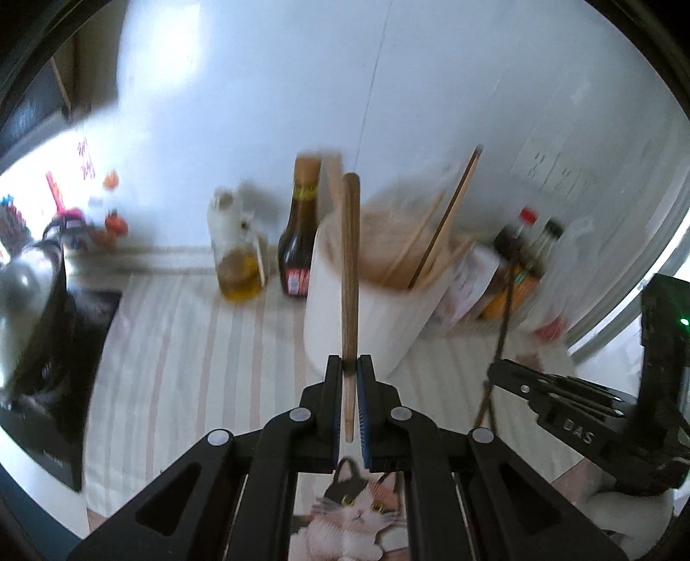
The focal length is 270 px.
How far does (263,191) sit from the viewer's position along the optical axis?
362 mm

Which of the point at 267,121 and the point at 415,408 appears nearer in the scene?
the point at 267,121

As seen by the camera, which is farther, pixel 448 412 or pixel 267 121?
pixel 448 412

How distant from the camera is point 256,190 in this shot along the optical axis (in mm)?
357

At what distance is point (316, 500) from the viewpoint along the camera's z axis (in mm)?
255

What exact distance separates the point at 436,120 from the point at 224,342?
17.66 inches

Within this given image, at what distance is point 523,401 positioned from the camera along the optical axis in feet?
1.25

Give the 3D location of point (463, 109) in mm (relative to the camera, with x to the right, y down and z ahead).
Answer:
(159, -254, 275)

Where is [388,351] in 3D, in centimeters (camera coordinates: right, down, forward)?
(4.5, 6.5, 29.2)

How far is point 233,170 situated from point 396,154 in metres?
0.23

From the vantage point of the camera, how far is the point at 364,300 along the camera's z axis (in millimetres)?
220

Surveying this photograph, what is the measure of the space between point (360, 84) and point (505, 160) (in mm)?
260

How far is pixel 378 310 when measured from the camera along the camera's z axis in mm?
224

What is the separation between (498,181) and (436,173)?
0.463ft

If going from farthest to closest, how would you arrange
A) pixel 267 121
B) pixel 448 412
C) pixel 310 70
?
pixel 448 412
pixel 267 121
pixel 310 70

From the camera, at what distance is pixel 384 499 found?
0.27 metres

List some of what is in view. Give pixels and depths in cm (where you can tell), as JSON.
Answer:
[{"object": "black cooker", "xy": [77, 374]}, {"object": "oil bottle", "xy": [239, 263], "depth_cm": 36.8}, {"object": "dark sauce bottle", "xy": [297, 241], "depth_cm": 35.6}, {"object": "white holder", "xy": [379, 319], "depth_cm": 23.5}, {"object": "light wooden chopstick", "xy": [350, 259]}, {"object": "cat-print mat", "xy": [353, 505], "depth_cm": 25.7}]

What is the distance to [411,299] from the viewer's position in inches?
8.74
